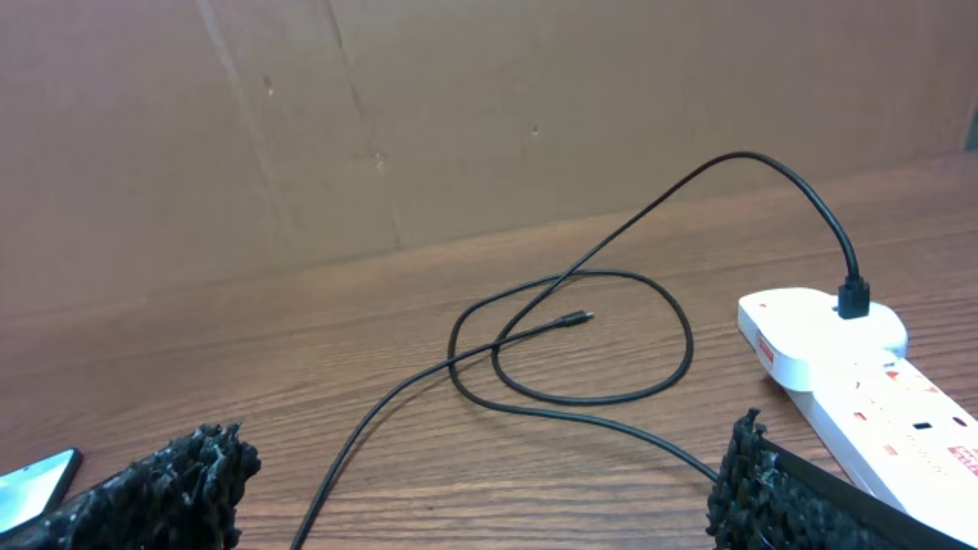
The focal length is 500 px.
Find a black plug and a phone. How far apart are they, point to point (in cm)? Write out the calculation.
Black plug: pixel (853, 291), depth ~ 26.8 cm
Phone: pixel (35, 486), depth ~ 37.1 cm
Difference across the image ~ 55.9 cm
Depth difference = 37.1 - 26.8 = 10.3 cm
Straight-line distance = sqrt(difference across the image**2 + depth difference**2) = sqrt(55.9**2 + 10.3**2) = 56.8 cm
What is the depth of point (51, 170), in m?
0.633
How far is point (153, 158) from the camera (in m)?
0.617
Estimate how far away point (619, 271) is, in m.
0.474
